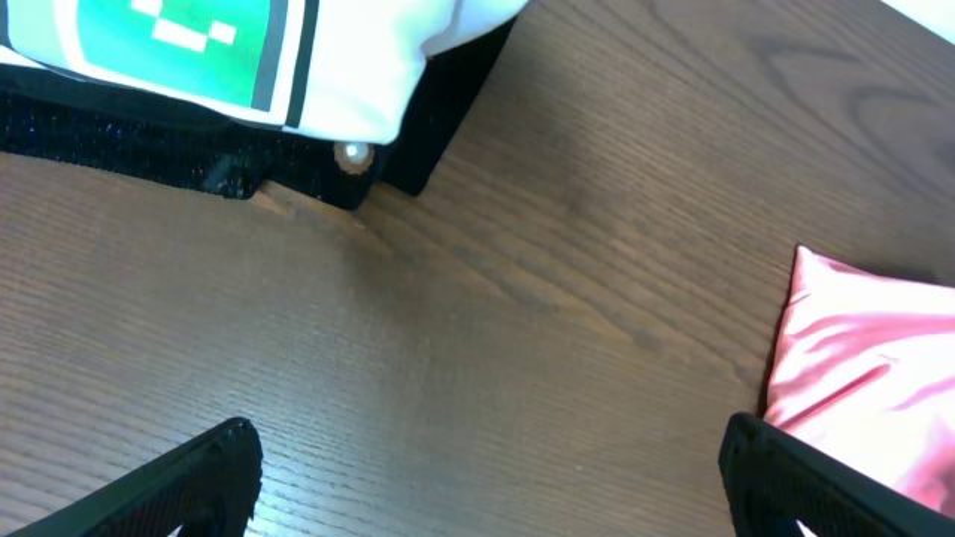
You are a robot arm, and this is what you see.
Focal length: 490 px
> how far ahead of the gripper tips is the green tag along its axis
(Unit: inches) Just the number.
5.4
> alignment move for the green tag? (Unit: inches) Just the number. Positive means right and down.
-4.6, -2.7
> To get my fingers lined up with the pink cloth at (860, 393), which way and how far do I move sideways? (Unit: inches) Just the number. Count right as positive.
10.6
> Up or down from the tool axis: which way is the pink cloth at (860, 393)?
down
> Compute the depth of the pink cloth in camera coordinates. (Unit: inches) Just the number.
13.4
